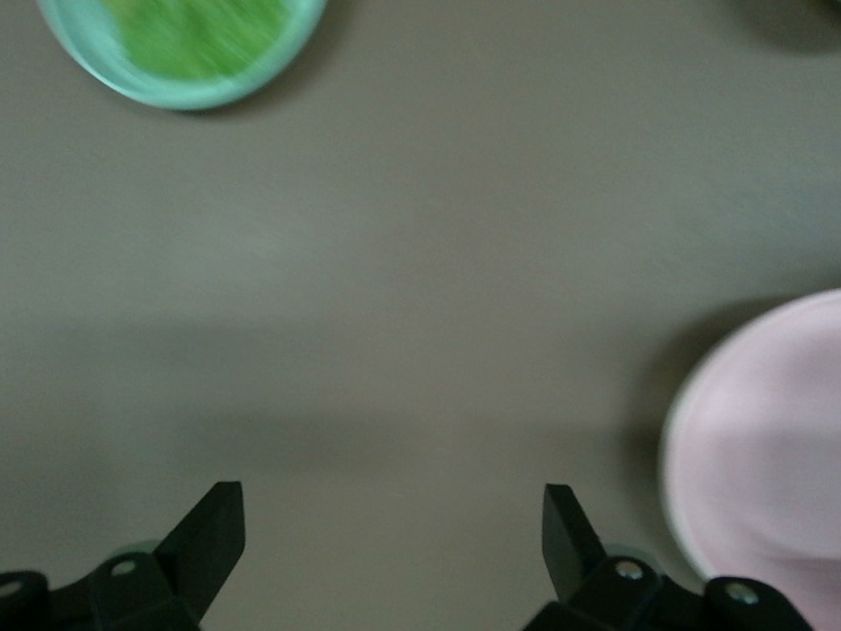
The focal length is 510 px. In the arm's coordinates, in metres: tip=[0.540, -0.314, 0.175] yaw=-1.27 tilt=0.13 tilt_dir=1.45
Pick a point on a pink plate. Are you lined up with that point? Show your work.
Pink plate: at (769, 454)
Spot straight below the gripper: (440, 406)
Gap right in the image ≈ 0.196 m
Gap up in the image ≈ -0.024 m
Image right, in the arm's axes = (cos(yaw), sin(yaw)) = (cos(-1.27), sin(-1.27)) = (0.296, -0.955)
Image up, in the arm's axes = (-sin(yaw), cos(yaw)) = (0.955, 0.296)
Move = gap right × image right + gap up × image up = 0.196 × (0.296, -0.955) + (-0.024) × (0.955, 0.296) = (0.035, -0.194) m
Goal = tip + move = (0.540, -0.314) + (0.035, -0.194) = (0.575, -0.508) m
Length of the move = √(0.035² + (-0.194)²) = 0.197 m
Lined up (within 0.02 m)? 0.197 ≥ 0.02, so no
